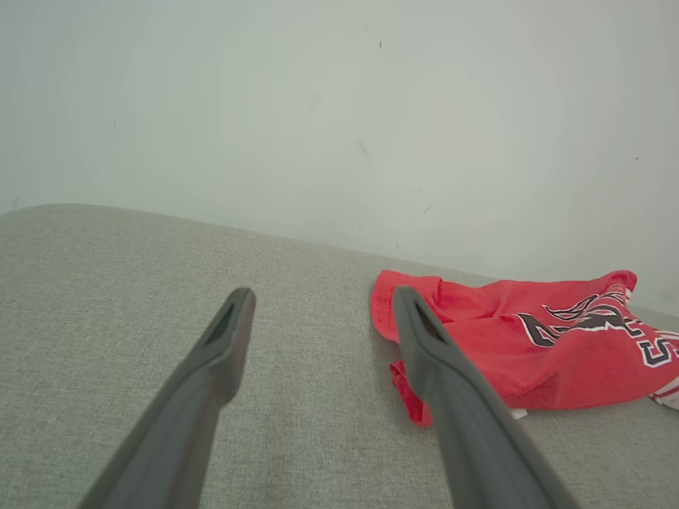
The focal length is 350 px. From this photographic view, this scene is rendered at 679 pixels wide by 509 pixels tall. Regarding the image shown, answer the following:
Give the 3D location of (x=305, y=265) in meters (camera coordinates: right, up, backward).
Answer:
(-0.035, -0.012, -0.354)

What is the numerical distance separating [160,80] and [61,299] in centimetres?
43.2

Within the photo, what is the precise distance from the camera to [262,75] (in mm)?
541

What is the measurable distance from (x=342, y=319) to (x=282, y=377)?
7.8 cm

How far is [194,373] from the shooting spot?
0.233ft

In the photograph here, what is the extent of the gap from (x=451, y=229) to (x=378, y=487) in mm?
617

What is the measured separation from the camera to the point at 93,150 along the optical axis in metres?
0.561

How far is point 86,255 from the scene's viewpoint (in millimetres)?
285

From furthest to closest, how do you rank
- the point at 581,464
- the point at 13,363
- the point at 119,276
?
the point at 119,276 → the point at 581,464 → the point at 13,363

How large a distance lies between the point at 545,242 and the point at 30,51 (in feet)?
3.301

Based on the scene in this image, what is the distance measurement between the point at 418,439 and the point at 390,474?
0.097ft

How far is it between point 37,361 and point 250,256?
0.190 meters

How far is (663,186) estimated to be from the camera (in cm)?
74.8

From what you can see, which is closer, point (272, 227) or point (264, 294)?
point (264, 294)

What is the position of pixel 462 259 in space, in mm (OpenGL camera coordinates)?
(264, -12, -776)

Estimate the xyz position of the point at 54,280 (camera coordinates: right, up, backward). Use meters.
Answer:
(-0.217, -0.020, -0.248)

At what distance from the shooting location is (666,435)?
26.8cm

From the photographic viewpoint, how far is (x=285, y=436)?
18.6cm

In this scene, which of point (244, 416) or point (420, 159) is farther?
point (420, 159)

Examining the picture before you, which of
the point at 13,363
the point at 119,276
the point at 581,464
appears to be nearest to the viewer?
the point at 13,363

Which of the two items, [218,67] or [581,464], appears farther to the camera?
[218,67]

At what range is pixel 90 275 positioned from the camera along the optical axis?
261 millimetres

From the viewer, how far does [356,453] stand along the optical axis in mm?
190
